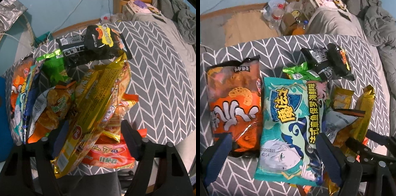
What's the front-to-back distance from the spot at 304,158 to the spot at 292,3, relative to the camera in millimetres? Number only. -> 719
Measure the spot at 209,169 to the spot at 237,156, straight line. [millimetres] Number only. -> 118
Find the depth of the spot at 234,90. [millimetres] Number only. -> 162
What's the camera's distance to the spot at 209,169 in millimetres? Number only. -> 55
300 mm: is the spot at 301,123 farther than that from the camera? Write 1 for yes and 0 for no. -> 0
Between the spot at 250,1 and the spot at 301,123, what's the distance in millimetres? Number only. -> 1353
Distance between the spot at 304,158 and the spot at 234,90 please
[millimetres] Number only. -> 141
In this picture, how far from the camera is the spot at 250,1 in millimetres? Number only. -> 902
